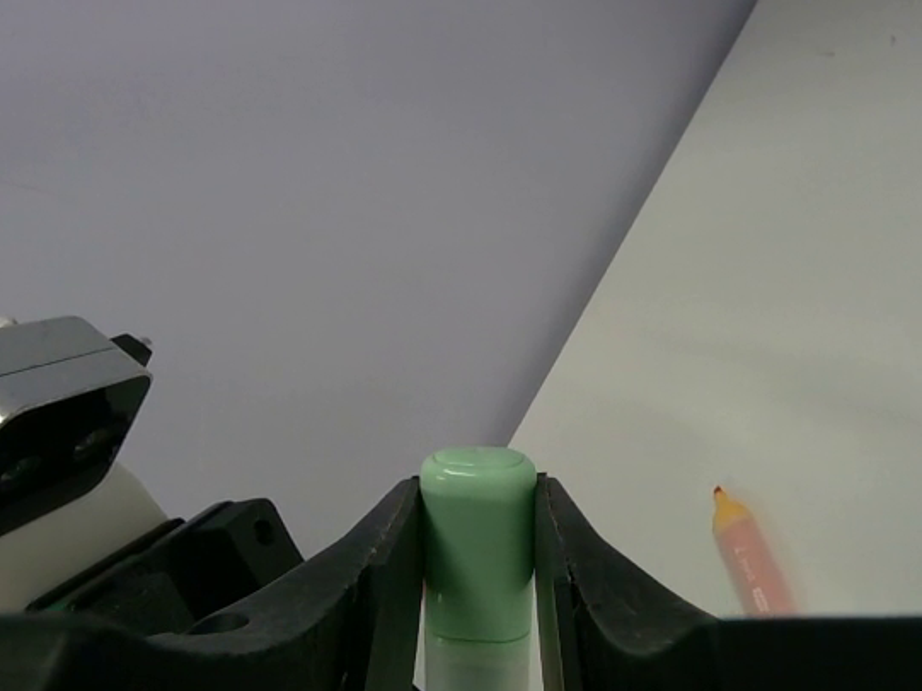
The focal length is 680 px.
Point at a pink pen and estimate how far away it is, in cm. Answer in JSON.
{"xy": [764, 592], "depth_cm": 32.0}
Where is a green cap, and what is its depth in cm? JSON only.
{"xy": [476, 487], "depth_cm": 13.4}
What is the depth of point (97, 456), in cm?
15.9
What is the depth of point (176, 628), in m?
0.149
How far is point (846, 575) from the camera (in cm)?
30.2
